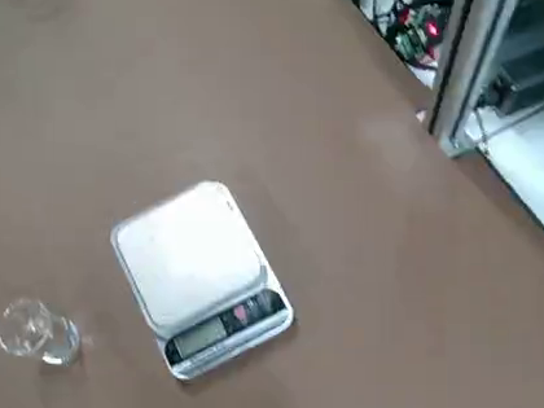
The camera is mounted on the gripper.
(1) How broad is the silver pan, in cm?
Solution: I'd say 14.6 centimeters.
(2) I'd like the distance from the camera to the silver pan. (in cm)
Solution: That's 55.4 centimeters.
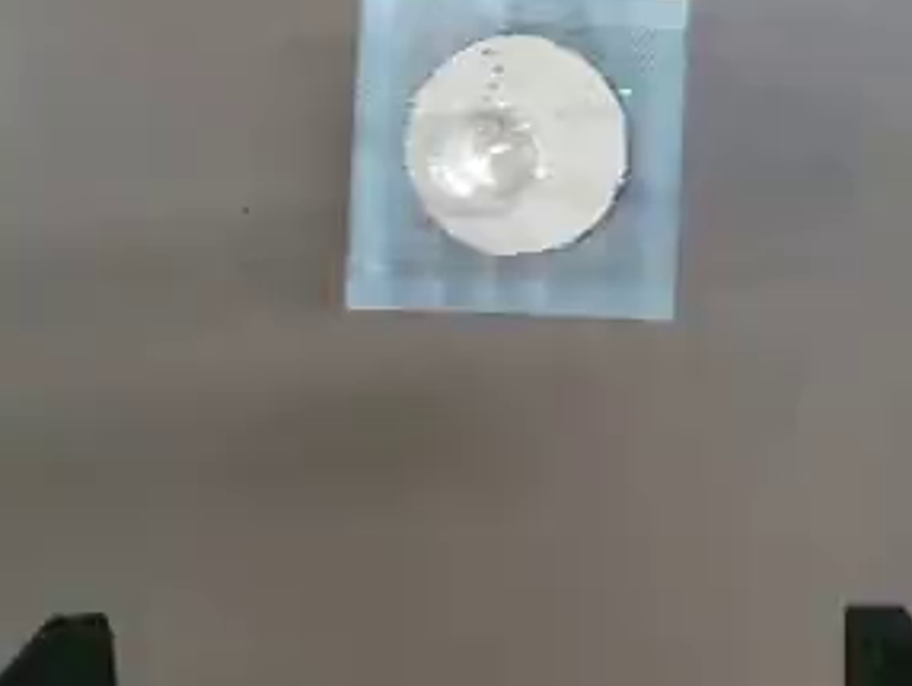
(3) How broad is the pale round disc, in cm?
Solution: I'd say 8.3 centimeters.
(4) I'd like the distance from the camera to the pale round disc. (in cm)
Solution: That's 46.6 centimeters.
